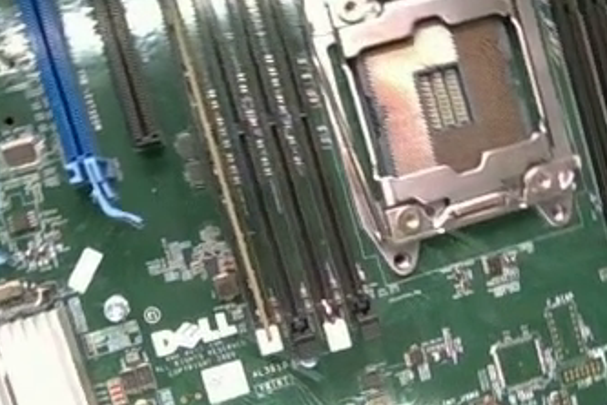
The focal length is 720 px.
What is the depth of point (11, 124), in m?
0.222
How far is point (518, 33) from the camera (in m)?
0.234
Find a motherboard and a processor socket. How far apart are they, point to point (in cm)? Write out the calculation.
Motherboard: pixel (279, 135), depth ≈ 22.8 cm
Processor socket: pixel (429, 53), depth ≈ 23.4 cm
Difference in the image plane ≈ 5.6 cm
Depth difference = 23.4 − 22.8 = 0.6 cm
Straight-line distance = √(difference in the image plane² + depth difference²) = √(5.6² + 0.6²) = 5.6 cm
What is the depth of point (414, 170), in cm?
23.4
